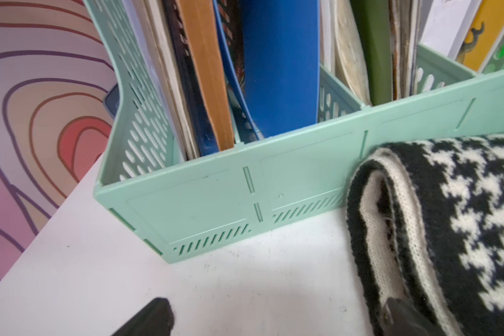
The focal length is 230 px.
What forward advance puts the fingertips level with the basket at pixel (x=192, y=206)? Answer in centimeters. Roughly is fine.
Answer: 6cm along the approach axis.
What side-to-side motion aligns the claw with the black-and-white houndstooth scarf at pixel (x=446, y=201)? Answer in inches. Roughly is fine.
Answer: About 4in right.
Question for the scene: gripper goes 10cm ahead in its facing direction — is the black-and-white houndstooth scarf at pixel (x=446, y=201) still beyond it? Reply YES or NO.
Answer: NO
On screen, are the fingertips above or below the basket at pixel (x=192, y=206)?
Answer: The fingertips appear below the basket at pixel (x=192, y=206) in the frame.
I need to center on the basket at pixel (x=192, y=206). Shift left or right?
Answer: Left for the basket at pixel (x=192, y=206).
